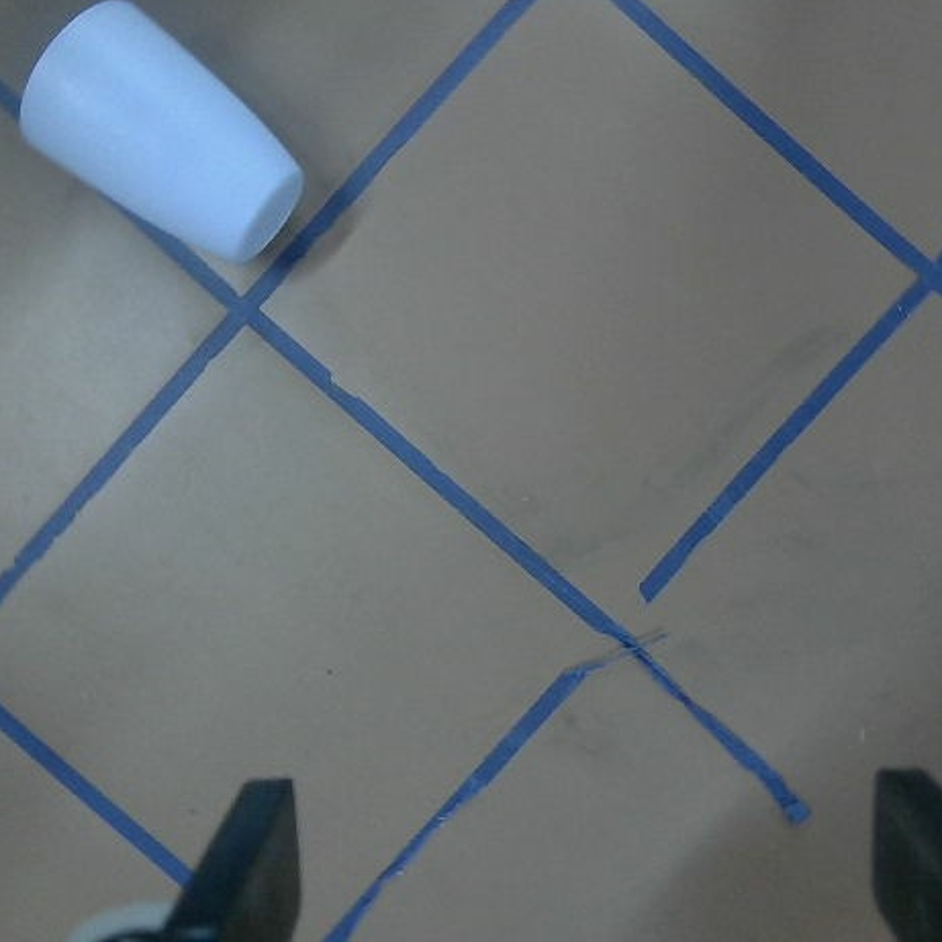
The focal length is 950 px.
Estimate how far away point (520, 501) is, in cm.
47.5
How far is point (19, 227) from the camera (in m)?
0.475
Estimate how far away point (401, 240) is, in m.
0.473
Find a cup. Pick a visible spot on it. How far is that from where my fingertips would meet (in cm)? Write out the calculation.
Where the fingertips would meet: pixel (579, 796), depth ≈ 16.0 cm
Cup: pixel (125, 109), depth ≈ 40.1 cm
Forward = object depth − fingertip depth = 40.1 − 16.0 = 24.1 cm
Right of the fingertips ≈ -17.4 cm
Down from the fingertips ≈ -20.4 cm
Total distance = √(forward² + right² + down²) = √(24.1² + (-17.4)² + (-20.4)²) = 36.1 cm
